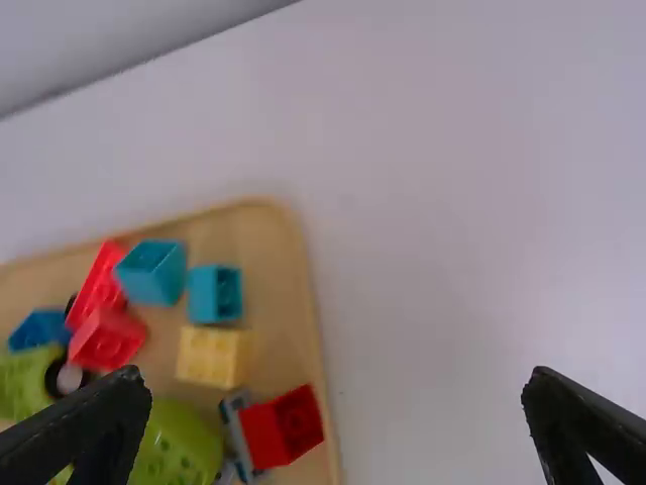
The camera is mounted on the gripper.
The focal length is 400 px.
Give me the depth of the hollow-sided red brick at (x=286, y=425).
Answer:
~20.2 cm
What is the Euclidean distance between the boxy turquoise brick at (x=215, y=295) and the hollow-sided red brick at (x=286, y=425)?
Answer:
~7.9 cm
Looking from the camera, how much further away is the boxy turquoise brick at (x=215, y=295) than the point at (x=108, y=439)?
Answer:
~13.9 cm
At what distance from the camera does the point at (x=389, y=221) appear?
Answer:
~22.8 cm
Estimate the distance between the camera and the point at (x=121, y=354).
Answer:
~25.0 cm
I need the actual distance from the point at (x=121, y=354) to the point at (x=223, y=370), not the on-screen one.
Answer:
~7.7 cm
